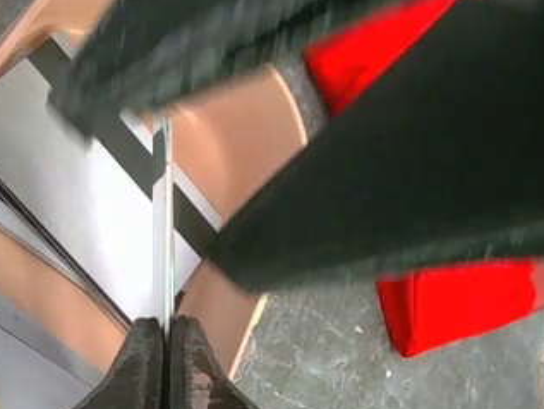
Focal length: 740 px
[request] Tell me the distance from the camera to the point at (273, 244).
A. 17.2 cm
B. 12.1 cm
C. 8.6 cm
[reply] B.
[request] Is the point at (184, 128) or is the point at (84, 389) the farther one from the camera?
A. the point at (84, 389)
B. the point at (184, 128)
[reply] B.
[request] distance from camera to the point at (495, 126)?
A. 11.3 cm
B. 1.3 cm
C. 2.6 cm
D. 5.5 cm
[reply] A.
